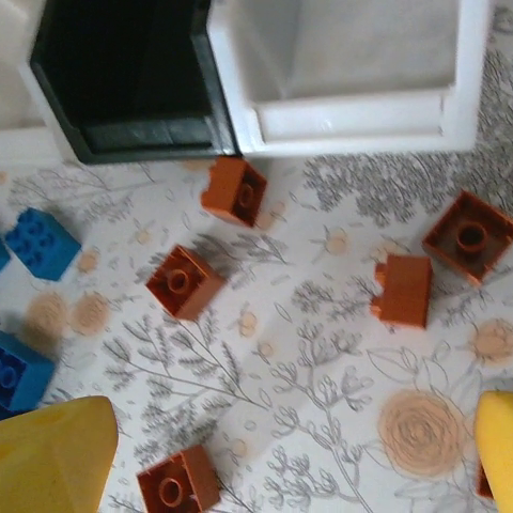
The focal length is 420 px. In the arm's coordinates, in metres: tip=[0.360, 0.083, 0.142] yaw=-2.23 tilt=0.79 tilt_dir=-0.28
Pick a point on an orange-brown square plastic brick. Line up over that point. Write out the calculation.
Orange-brown square plastic brick: pixel (234, 195)
Spot straight below the gripper: (383, 392)
Offset right in the picture ≈ -0.066 m
Offset up in the picture ≈ 0.105 m
Picture right, in the arm's axes = (cos(yaw), sin(yaw)) = (cos(-2.23), sin(-2.23)) = (-0.612, -0.790)
Picture up, in the arm's axes = (-sin(yaw), cos(yaw)) = (0.790, -0.612)
Move = offset right × picture right + offset up × picture up = -0.066 × (-0.612, -0.790) + 0.105 × (0.790, -0.612) = (0.123, -0.012) m
Goal = tip + move = (0.360, 0.083) + (0.123, -0.012) = (0.483, 0.071) m
Length of the move = √(0.123² + (-0.012)²) = 0.124 m
Lined up before the move (within 0.02 m)? 0.124 ≥ 0.02, so no
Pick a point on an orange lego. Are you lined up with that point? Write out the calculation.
Orange lego: pixel (473, 232)
Spot straight below the gripper: (383, 392)
Offset right in the picture ≈ 0.050 m
Offset up in the picture ≈ 0.071 m
Picture right, in the arm's axes = (cos(yaw), sin(yaw)) = (cos(-2.23), sin(-2.23)) = (-0.612, -0.790)
Picture up, in the arm's axes = (-sin(yaw), cos(yaw)) = (0.790, -0.612)
Move = offset right × picture right + offset up × picture up = 0.050 × (-0.612, -0.790) + 0.071 × (0.790, -0.612) = (0.025, -0.083) m
Goal = tip + move = (0.360, 0.083) + (0.025, -0.083) = (0.385, 0.000) m
Length of the move = √(0.025² + (-0.083)²) = 0.087 m
Lined up (within 0.02 m)? 0.087 ≥ 0.02, so no
